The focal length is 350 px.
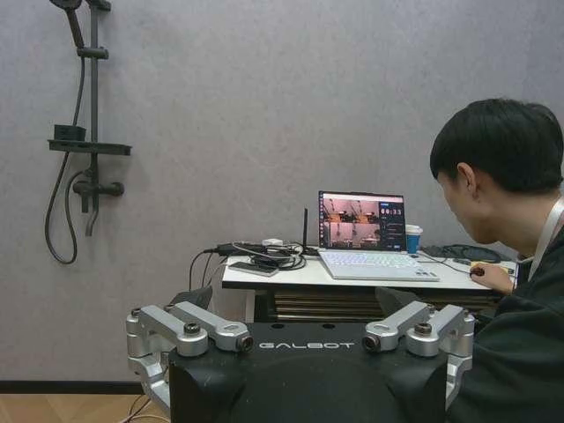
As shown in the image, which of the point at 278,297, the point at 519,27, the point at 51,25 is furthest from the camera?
the point at 519,27

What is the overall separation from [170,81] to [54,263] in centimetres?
92.8

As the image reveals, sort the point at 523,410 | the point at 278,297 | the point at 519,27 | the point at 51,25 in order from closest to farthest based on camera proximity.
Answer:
1. the point at 523,410
2. the point at 278,297
3. the point at 51,25
4. the point at 519,27

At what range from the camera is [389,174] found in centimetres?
153.3

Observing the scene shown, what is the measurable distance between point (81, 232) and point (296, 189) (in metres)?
0.943

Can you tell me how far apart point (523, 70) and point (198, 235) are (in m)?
1.606

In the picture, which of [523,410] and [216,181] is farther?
[216,181]

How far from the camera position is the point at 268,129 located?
1470mm

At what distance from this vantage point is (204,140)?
57.36 inches

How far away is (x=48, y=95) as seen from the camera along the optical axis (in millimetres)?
1387

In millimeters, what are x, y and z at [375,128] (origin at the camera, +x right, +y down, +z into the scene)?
(426, -372, 1501)

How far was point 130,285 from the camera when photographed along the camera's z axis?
1.517m

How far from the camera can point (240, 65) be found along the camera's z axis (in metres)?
1.426

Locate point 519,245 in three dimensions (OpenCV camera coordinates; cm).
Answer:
(41.5, 5.5, 58.8)

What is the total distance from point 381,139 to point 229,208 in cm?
72.8

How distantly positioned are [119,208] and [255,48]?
88.2cm

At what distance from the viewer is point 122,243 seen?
4.888 feet

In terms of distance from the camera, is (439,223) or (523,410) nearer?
(523,410)

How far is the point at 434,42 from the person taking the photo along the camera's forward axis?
1.468m

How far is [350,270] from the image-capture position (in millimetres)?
1118

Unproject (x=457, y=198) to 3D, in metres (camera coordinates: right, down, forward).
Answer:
(0.332, -0.027, 0.635)

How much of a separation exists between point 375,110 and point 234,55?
64.0 cm
